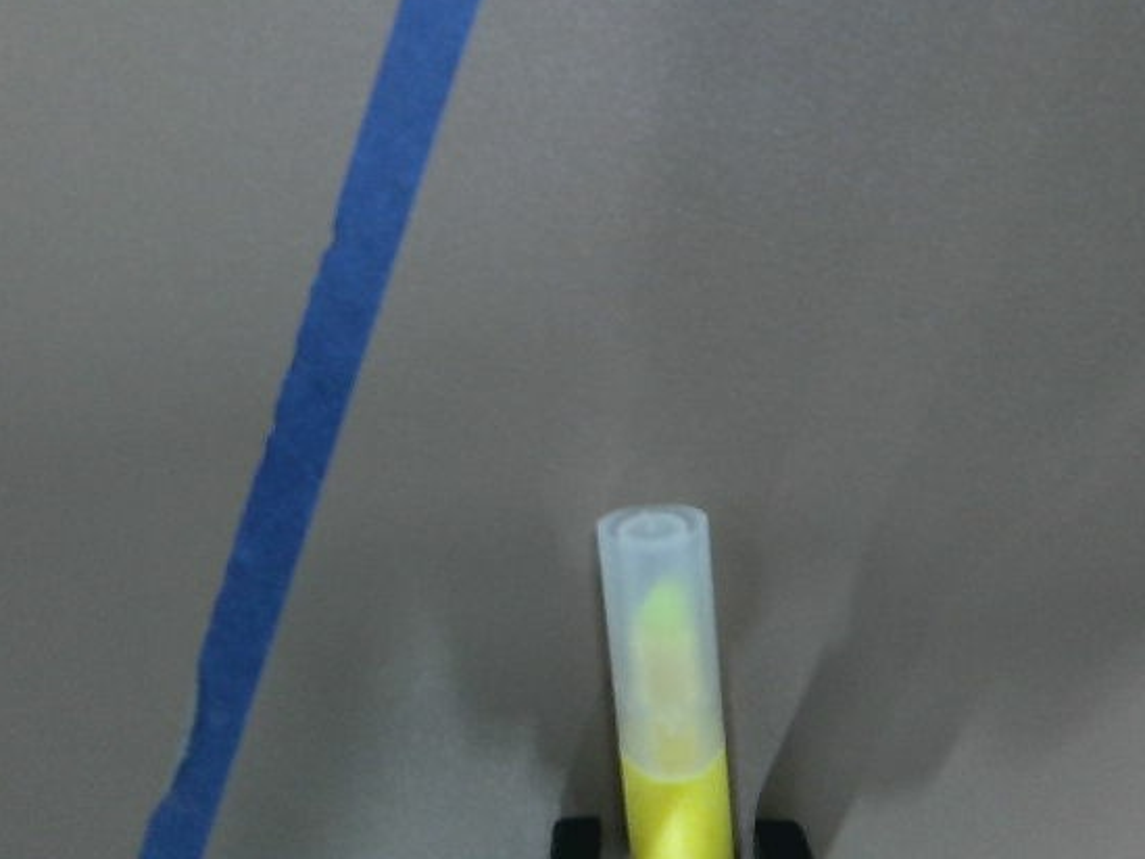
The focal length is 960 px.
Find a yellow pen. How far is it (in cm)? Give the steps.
Pixel: (658, 545)
Edge pixels: (614, 688), (718, 680)
Span in pixels = sqrt((718 - 614)**2 + (688 - 680)**2) = 104 px
Real span ~ 1.5 cm
Distance = focal length * real span / span in pixels = 960 * 1.5 / 104 = 13.8 cm
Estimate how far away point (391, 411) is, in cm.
14.1
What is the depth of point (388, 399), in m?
0.141
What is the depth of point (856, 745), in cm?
15.0
